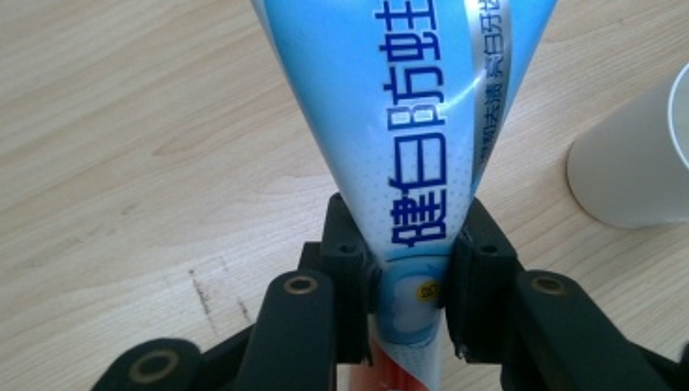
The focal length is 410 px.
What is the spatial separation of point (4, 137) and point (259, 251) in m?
0.189

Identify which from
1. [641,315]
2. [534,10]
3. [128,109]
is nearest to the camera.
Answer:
[534,10]

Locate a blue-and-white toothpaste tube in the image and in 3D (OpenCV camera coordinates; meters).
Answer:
[403, 115], at (0.011, -0.014, 0.072)

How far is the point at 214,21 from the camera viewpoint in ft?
0.947

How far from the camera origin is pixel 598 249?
0.251m

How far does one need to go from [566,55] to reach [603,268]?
0.147 meters

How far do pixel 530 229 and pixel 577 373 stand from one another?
22.2cm

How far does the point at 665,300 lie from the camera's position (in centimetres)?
24.3

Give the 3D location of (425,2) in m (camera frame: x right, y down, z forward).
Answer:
(0.014, -0.033, 0.069)

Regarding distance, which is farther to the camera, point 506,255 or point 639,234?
point 639,234

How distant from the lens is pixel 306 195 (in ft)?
0.867

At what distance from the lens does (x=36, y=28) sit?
0.291 m

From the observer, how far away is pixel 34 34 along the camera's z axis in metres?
0.291

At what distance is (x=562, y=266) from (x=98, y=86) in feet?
1.079

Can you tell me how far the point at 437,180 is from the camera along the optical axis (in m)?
0.077

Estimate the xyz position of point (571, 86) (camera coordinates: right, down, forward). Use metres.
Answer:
(0.156, -0.075, 0.272)

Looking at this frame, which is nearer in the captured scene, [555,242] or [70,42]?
[555,242]

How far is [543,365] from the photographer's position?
59 millimetres
